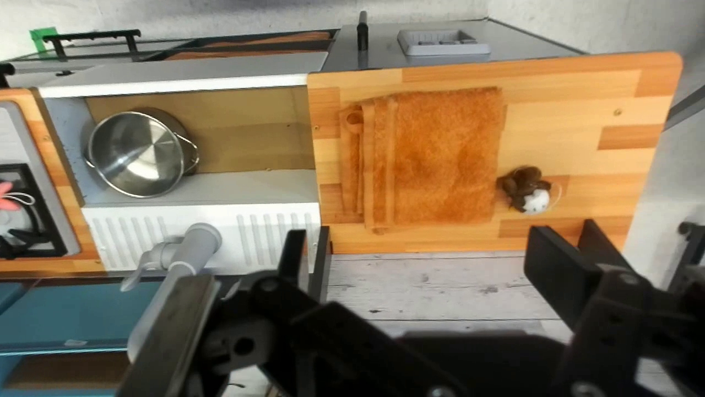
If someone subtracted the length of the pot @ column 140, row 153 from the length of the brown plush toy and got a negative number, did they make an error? No
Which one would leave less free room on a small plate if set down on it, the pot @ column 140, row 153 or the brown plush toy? The pot
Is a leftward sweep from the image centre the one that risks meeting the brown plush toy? No
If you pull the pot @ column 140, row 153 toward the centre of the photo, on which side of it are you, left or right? Right
